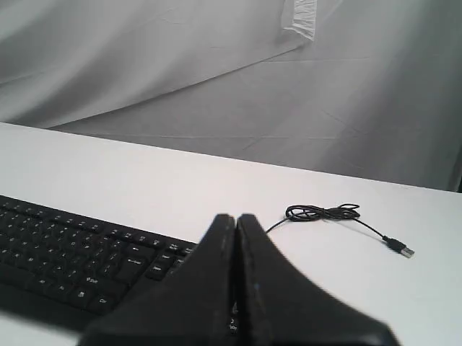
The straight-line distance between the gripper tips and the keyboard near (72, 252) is 34.4 cm.
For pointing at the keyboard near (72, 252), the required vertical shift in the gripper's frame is down.
